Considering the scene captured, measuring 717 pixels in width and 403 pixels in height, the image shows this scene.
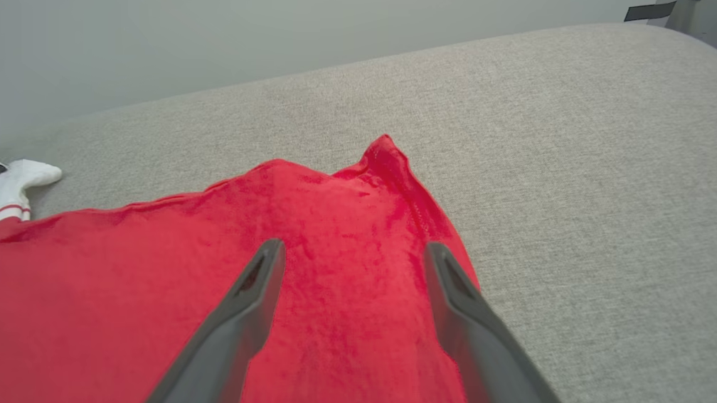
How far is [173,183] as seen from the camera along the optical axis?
222 millimetres

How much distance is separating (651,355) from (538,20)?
448mm

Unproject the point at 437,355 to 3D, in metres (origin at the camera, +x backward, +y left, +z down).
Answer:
(-0.137, -0.031, 0.061)

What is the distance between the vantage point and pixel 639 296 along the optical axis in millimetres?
149

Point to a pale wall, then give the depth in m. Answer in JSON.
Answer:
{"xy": [242, 20], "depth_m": 0.453}

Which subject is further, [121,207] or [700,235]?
[121,207]

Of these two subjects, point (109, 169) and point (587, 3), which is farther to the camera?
point (587, 3)

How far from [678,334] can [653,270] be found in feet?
0.09

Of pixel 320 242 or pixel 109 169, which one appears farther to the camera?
pixel 109 169

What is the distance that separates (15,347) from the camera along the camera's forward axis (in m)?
0.15

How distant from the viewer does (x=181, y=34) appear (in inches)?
18.28

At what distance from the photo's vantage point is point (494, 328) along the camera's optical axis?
0.245 ft

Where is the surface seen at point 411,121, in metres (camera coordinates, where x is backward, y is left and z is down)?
(-0.242, -0.035, -0.054)

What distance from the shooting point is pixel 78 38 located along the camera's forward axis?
0.47 metres

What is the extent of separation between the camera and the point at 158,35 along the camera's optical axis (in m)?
0.47

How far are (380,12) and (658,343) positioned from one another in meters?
0.44

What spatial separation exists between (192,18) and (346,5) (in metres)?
0.20

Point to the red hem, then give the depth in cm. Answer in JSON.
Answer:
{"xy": [439, 219], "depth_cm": 17.7}

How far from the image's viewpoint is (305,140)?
23.8cm
